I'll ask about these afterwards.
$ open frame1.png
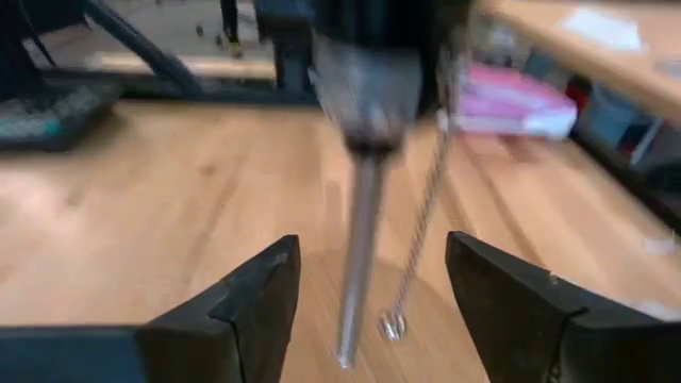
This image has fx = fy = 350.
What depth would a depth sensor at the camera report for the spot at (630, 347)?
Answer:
1.8 inches
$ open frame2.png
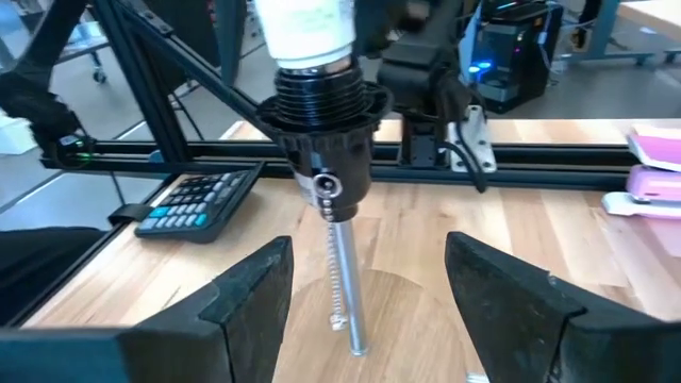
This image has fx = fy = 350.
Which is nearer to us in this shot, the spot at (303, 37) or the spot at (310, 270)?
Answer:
The spot at (303, 37)
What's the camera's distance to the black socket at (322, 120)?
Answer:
5.3 inches
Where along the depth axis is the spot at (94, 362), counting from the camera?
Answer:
1.4 inches
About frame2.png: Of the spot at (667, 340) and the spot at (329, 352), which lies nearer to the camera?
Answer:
The spot at (667, 340)
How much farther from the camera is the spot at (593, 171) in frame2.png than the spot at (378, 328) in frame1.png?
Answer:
6.3 inches
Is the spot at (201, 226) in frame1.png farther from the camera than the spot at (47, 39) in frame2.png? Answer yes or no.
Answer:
No
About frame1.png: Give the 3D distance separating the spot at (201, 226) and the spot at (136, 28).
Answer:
11.4 inches
